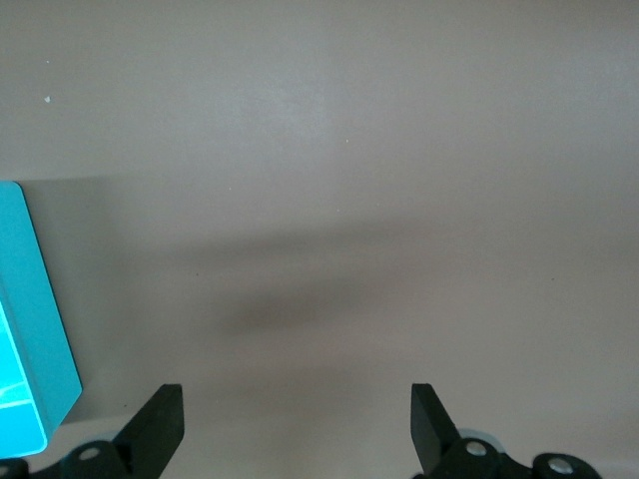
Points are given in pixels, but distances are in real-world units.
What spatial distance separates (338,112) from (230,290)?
0.274 meters

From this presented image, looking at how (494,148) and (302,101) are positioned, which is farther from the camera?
(494,148)

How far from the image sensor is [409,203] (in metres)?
0.517

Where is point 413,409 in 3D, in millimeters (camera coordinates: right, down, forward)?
(35, 63, 146)

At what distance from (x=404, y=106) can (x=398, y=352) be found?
1.126 ft

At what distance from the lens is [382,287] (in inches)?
21.32

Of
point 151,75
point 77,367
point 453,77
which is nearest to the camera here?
point 151,75

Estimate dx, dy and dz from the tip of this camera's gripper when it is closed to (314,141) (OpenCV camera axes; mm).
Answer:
(-1, -192, 323)

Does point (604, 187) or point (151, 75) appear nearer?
point (151, 75)

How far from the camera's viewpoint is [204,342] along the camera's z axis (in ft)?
1.770

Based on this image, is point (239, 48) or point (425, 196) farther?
point (425, 196)

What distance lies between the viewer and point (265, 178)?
0.493 m

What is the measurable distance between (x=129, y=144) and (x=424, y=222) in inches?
15.35

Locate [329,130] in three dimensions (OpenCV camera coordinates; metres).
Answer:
(0.009, -0.143, 0.486)

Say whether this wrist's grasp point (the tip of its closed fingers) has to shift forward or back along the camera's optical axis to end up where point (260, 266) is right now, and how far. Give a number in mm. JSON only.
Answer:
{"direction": "forward", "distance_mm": 356}

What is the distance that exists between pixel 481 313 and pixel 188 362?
428 millimetres

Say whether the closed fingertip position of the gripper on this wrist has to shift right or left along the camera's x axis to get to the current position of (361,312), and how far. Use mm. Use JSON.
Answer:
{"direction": "right", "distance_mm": 66}

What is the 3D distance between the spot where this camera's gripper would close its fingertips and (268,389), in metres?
0.433

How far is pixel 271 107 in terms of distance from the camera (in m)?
0.474

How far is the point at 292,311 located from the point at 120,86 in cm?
35.3

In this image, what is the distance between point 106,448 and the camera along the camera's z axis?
10.7 centimetres

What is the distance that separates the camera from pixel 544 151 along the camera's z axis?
51.5 cm

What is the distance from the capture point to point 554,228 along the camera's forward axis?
543mm

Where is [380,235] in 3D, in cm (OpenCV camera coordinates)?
(7.9, -1.2, 52.4)

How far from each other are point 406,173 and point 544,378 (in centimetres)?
39.7

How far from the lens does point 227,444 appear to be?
581 mm

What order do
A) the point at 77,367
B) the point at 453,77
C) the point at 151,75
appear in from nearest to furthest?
the point at 151,75 → the point at 453,77 → the point at 77,367
